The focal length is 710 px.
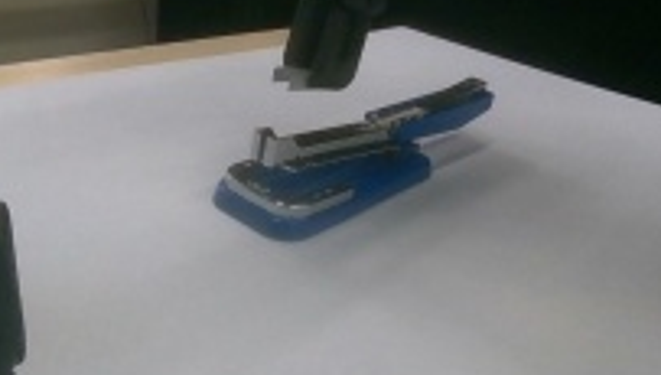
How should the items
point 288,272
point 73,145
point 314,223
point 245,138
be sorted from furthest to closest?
point 245,138, point 73,145, point 314,223, point 288,272

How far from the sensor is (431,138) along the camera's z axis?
47.7cm

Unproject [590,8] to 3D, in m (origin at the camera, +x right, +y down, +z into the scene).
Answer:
(0.311, -0.215, 0.870)

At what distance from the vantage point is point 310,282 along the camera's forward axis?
0.305m

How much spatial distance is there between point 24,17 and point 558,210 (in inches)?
61.65

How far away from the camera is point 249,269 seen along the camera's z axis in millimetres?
305

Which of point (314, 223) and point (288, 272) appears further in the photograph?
point (314, 223)

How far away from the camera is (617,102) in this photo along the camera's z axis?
635 mm

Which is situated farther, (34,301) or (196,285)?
(196,285)

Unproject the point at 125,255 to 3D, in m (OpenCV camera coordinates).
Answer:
(-0.088, 0.029, 0.296)

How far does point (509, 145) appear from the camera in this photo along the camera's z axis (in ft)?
1.627

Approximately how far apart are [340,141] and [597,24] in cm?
61.3

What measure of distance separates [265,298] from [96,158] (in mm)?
145

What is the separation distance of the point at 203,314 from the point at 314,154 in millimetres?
114

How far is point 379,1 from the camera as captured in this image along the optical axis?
325 mm

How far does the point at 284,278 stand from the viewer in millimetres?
303

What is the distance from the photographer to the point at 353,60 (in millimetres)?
344

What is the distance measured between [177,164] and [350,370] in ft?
0.571

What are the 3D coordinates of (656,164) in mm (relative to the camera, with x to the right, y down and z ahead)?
(227, -16, 510)

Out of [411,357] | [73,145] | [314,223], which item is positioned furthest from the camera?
[73,145]

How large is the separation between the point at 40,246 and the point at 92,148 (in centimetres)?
10.3

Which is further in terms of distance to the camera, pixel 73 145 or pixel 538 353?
pixel 73 145

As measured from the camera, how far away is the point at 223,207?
0.347 meters
